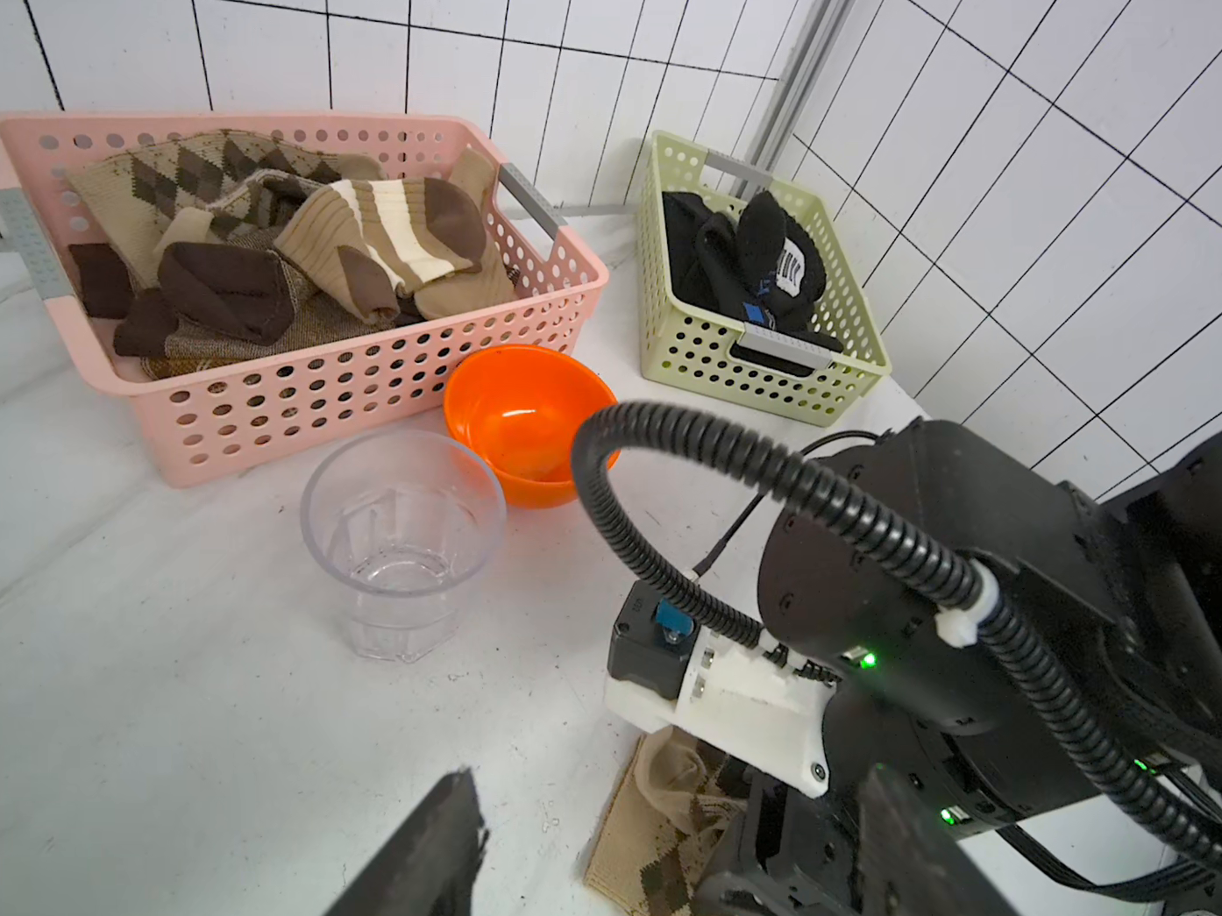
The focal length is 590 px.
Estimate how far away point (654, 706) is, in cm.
22.4
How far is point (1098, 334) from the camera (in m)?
0.566
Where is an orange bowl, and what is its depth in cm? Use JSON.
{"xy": [523, 394], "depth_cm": 40.4}
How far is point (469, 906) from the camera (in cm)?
9.2
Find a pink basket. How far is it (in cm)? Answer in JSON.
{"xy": [225, 419], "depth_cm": 30.0}
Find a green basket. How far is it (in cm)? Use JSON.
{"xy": [692, 357], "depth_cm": 48.8}
